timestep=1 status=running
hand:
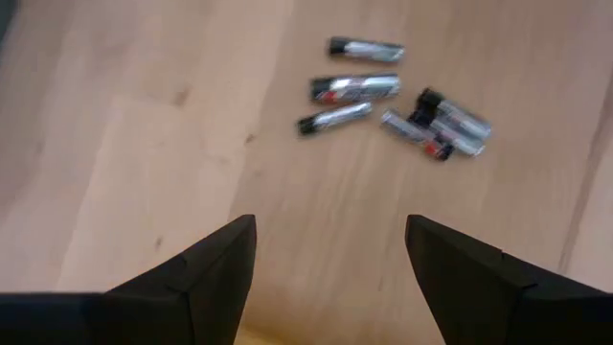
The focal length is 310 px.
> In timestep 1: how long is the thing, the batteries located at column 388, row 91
5.0 centimeters.
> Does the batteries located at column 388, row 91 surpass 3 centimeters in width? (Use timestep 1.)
No.
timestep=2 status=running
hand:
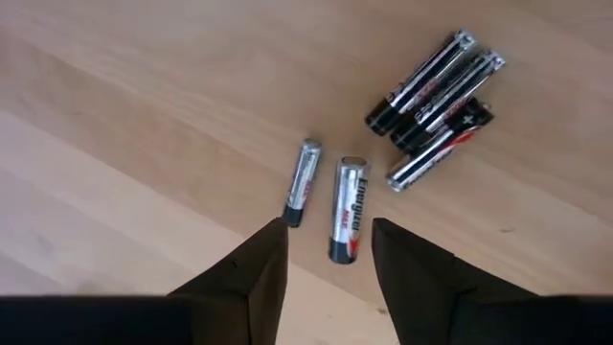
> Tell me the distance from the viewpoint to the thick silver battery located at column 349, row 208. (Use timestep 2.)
12.8 centimeters.
